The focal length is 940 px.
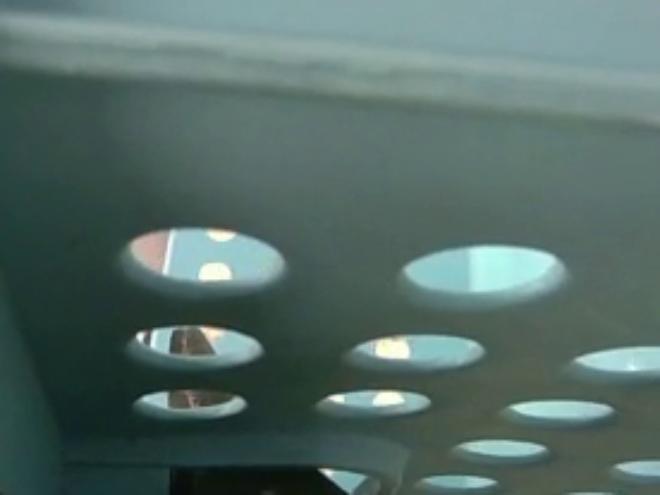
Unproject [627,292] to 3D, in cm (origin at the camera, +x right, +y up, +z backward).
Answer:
(2.2, -0.3, -7.5)

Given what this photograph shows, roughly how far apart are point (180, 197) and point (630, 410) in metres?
0.06

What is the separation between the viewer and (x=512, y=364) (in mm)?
88

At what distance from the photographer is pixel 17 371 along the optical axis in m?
0.07

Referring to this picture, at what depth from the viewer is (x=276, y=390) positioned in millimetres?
88

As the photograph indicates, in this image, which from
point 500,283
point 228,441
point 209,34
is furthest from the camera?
point 228,441

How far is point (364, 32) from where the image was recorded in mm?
51

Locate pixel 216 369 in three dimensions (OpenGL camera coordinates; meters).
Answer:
(-0.010, -0.011, -0.084)

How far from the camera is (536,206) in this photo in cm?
6.2

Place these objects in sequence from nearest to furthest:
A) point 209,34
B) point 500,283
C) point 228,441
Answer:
1. point 209,34
2. point 500,283
3. point 228,441

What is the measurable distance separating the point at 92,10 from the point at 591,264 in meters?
0.04

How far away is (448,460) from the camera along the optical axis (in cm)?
11.5

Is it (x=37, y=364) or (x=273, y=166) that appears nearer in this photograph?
(x=273, y=166)

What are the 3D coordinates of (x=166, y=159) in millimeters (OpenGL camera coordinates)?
(-10, 5, -54)

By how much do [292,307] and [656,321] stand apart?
3.0 cm

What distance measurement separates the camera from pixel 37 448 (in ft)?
0.28

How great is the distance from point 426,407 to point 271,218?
0.04m

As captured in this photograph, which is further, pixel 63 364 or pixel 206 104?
pixel 63 364

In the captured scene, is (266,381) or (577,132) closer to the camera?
(577,132)

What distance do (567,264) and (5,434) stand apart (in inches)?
1.78

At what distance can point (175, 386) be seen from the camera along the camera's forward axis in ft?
0.28

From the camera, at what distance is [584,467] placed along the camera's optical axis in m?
0.12
